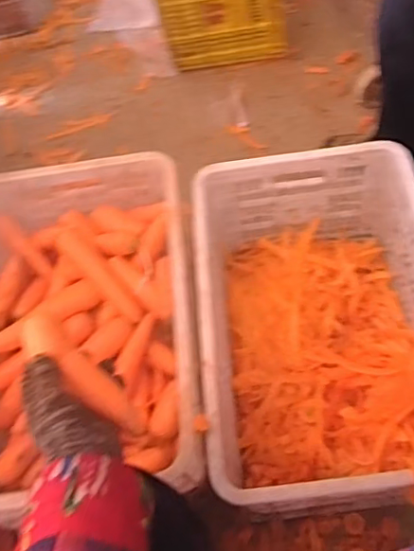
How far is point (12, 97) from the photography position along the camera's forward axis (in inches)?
59.11

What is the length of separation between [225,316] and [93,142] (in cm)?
66.5

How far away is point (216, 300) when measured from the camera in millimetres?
926

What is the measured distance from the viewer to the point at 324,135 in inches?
49.72

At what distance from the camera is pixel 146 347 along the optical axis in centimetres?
89.6

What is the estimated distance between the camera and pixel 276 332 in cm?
93.7

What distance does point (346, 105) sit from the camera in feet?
4.349

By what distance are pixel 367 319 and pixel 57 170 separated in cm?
60.3

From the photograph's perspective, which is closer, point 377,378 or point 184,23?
point 377,378

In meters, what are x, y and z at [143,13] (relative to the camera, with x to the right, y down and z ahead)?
(-0.185, -0.764, 1.579)

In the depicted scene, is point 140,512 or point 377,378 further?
point 377,378

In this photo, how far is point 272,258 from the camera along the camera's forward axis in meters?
1.019

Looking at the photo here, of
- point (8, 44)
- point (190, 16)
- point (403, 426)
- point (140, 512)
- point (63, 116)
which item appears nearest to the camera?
point (140, 512)

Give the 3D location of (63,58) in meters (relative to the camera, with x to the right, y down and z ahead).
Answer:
(-0.400, -0.612, 1.552)

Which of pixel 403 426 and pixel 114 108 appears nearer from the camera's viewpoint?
pixel 403 426

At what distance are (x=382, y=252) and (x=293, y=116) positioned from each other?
0.456 meters

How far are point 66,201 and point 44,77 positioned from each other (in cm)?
66.9

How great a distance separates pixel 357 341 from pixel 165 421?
1.149ft

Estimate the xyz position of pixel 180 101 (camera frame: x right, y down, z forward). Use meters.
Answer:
(-0.066, -0.437, 1.368)

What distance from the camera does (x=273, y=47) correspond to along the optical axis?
4.411 ft

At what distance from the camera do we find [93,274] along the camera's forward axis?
923 millimetres

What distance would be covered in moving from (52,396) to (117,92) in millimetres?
1097

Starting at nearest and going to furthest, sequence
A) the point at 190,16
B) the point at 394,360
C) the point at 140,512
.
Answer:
1. the point at 140,512
2. the point at 394,360
3. the point at 190,16
